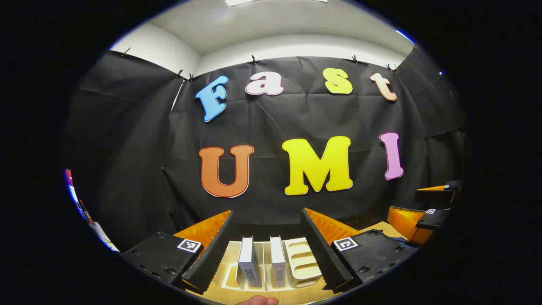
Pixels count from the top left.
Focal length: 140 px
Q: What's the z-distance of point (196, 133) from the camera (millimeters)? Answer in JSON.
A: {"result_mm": 695}
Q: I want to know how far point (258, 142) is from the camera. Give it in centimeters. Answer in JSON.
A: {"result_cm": 64.8}
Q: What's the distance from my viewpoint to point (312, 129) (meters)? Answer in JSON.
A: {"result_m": 0.643}
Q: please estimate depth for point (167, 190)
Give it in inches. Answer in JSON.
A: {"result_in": 24.5}
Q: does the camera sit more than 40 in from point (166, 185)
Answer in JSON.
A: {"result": false}
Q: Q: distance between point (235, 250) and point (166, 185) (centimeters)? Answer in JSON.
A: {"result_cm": 60.4}
